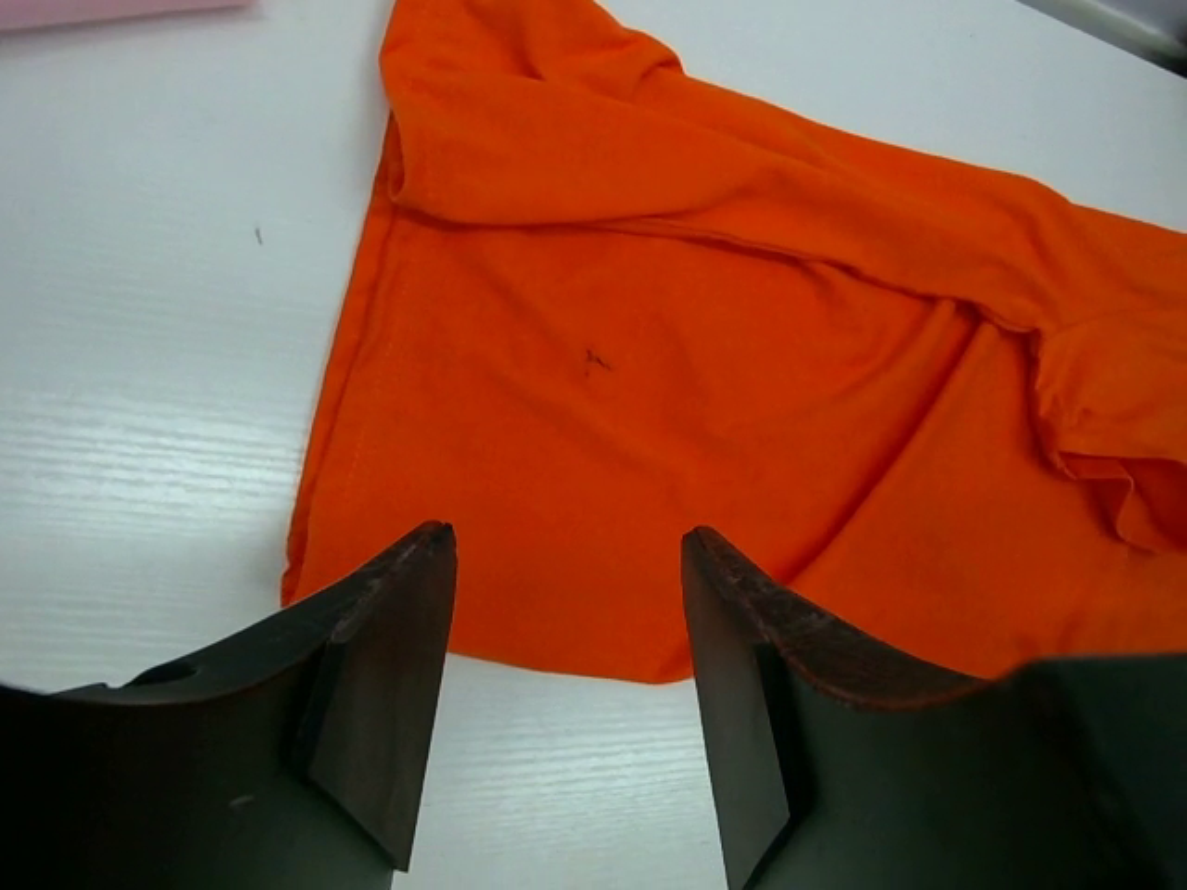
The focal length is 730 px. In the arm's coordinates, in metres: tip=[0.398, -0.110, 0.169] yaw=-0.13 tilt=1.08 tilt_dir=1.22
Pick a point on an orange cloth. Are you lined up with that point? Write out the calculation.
Orange cloth: pixel (653, 305)
Going straight down, the gripper lands at: (441, 548)
Offset right in the picture: about 0.090 m
Offset up in the picture: about 0.109 m
Picture right, in the arm's axes = (cos(yaw), sin(yaw)) = (cos(-0.13), sin(-0.13)) = (0.992, -0.130)
Picture up, in the arm's axes = (-sin(yaw), cos(yaw)) = (0.130, 0.992)
Move = offset right * picture right + offset up * picture up = 0.090 * (0.992, -0.130) + 0.109 * (0.130, 0.992) = (0.103, 0.096) m
Goal = tip + move = (0.398, -0.110) + (0.103, 0.096) = (0.501, -0.014) m
Distance to move = sqrt(0.103^2 + 0.096^2) = 0.141 m
Lined up (within 0.02 m)? 0.141 >= 0.02, so no
